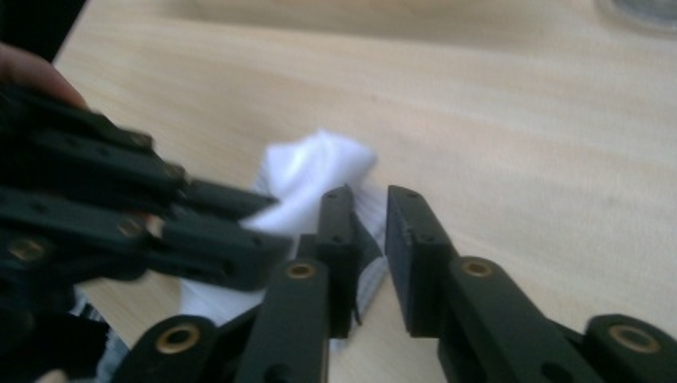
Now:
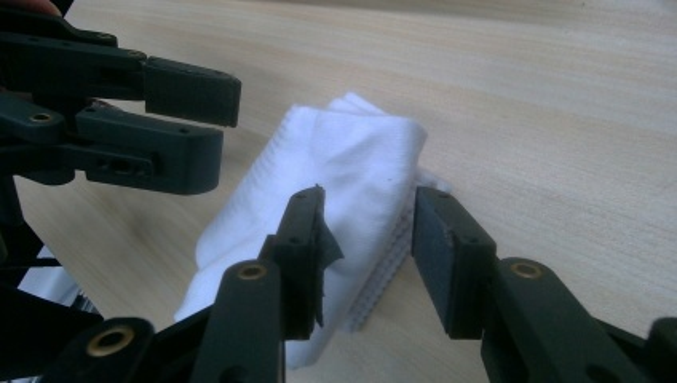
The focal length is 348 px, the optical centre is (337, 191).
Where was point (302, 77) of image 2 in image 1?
[293, 101]
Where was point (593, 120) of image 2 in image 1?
[551, 141]
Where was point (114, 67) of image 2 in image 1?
moved
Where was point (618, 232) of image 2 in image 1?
[571, 244]
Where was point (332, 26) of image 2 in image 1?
[319, 52]
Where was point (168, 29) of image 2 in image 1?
[171, 55]
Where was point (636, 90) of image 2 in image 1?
[588, 112]
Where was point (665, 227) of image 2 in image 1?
[611, 239]
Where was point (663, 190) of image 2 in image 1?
[610, 205]
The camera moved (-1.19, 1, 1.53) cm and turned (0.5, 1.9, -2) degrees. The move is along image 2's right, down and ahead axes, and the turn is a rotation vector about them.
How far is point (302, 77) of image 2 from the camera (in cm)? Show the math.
Match in image 1: (293, 101)
Lens distortion: small
With the camera's turn undone = (293, 101) rotated by (-0.5, -1.9, 2) degrees = (284, 102)
Parallax in y = 102 - 77 = 25 px
Pixels from centre = 102 - 191 = -89 px
Depth = (focal length × move down - pixels from centre × move ahead) / parallax = (348 × 1 - (-89) × 1.53) / 25 = (348 - (-136.17)) / 25 = 484.17 / 25 = 19.4 cm
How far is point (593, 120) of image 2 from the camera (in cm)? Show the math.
Match in image 1: (551, 141)
Lens distortion: small
With the camera's turn undone = (551, 141) rotated by (-0.5, -1.9, 2) degrees = (537, 152)
Parallax in x = 537 - 593 = -56 px
Pixels from centre = 537 - 337 = 200 px
Depth = (focal length × move right - pixels from centre × move ahead) / parallax = (348 × (-1.19) - 200 × 1.53) / (-56) = (-414.12 - 306) / (-56) = -720.12 / (-56) = 12.9 cm
